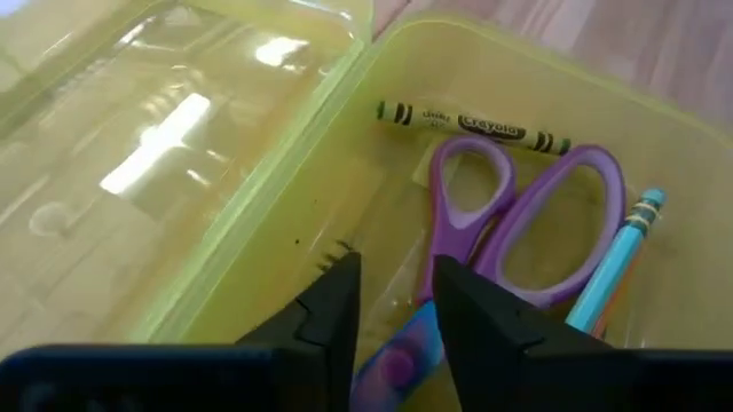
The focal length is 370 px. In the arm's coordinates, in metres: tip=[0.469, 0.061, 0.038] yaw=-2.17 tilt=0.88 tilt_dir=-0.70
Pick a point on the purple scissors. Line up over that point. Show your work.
Purple scissors: pixel (403, 362)
Spot straight below the gripper: (390, 298)
Offset right in the image: about 0.003 m
Offset up in the image: about -0.022 m
Image right, in the arm's axes = (cos(yaw), sin(yaw)) = (cos(-2.17), sin(-2.17)) = (-0.564, -0.826)
Image up, in the arm's axes = (-sin(yaw), cos(yaw)) = (0.826, -0.564)
Move = offset right * image right + offset up * image up = 0.003 * (-0.564, -0.826) + (-0.022) * (0.826, -0.564) = (-0.020, 0.010) m
New position = tip + move = (0.469, 0.061) + (-0.020, 0.010) = (0.449, 0.071) m
Distance to move = sqrt((-0.020)^2 + 0.010^2) = 0.022 m
Already lined up (within 0.02 m)? 0.022 >= 0.02, so no
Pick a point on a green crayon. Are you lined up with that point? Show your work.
Green crayon: pixel (395, 112)
Spot straight below the gripper: (390, 298)
Offset right in the image: about 0.002 m
Offset up in the image: about 0.073 m
Image right, in the arm's axes = (cos(yaw), sin(yaw)) = (cos(-2.17), sin(-2.17)) = (-0.564, -0.826)
Image up, in the arm's axes = (-sin(yaw), cos(yaw)) = (0.826, -0.564)
Move = offset right * image right + offset up * image up = 0.002 * (-0.564, -0.826) + 0.073 * (0.826, -0.564) = (0.059, -0.043) m
New position = tip + move = (0.469, 0.061) + (0.059, -0.043) = (0.528, 0.018) m
Distance to move = sqrt(0.059^2 + (-0.043)^2) = 0.073 m
Lined up (within 0.02 m)? 0.073 >= 0.02, so no
